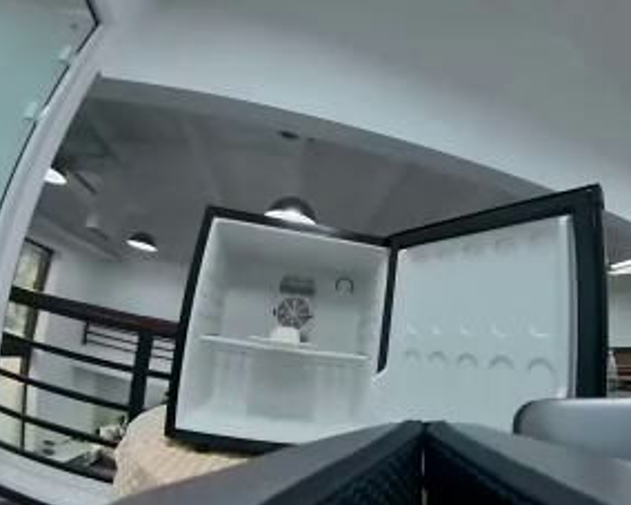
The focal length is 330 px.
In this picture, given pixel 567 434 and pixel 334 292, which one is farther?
pixel 334 292

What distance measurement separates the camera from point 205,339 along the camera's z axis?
2.304 feet

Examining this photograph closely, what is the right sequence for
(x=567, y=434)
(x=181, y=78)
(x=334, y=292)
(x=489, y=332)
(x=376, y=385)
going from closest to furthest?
1. (x=567, y=434)
2. (x=489, y=332)
3. (x=376, y=385)
4. (x=334, y=292)
5. (x=181, y=78)

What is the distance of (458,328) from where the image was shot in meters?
0.485

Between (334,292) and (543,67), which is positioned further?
(543,67)

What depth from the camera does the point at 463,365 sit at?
1.504 feet

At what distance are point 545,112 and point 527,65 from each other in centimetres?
38.8

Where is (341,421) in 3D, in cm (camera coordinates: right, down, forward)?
(4.7, 40.7, 76.5)

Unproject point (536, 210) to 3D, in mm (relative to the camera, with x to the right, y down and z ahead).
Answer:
(308, -63, 405)

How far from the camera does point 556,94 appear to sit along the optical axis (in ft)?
6.617

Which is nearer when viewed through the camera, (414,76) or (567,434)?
(567,434)

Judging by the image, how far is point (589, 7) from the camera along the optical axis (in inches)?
59.19

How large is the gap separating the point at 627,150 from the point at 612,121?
308 millimetres

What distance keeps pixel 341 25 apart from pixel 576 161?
1.978 m

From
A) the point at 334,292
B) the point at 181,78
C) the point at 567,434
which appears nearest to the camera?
the point at 567,434

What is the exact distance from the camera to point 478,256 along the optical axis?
1.586 ft

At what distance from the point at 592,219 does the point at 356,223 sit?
403.5 centimetres

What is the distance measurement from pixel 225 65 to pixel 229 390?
1.739 meters

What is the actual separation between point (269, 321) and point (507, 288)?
60.4 cm

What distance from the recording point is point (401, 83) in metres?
1.933

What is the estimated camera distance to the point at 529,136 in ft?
6.526

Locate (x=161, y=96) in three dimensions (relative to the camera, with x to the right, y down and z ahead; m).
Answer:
(-0.916, -0.876, 1.868)

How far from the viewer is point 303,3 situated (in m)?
1.963
